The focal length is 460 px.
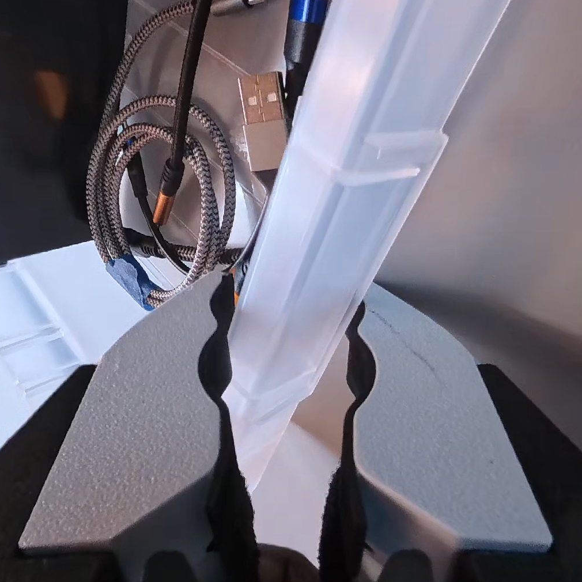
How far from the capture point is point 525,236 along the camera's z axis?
0.347 ft

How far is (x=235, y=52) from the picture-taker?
154 millimetres

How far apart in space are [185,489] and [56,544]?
18mm

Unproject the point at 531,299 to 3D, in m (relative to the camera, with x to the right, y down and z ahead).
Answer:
(0.056, 0.002, 0.109)

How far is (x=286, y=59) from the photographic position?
129mm

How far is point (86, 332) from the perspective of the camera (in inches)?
8.29

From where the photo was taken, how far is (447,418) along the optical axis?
7.9cm

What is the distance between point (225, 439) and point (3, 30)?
159mm

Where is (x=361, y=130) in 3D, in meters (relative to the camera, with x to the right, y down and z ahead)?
(0.012, -0.026, 0.079)

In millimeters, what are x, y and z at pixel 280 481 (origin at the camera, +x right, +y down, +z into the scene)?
(-4, 84, 200)

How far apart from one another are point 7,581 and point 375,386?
0.063 metres

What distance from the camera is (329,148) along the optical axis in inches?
3.26

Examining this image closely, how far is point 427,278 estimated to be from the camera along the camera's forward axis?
0.413 feet

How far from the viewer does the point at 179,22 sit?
167mm

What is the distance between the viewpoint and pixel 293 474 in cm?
19.1
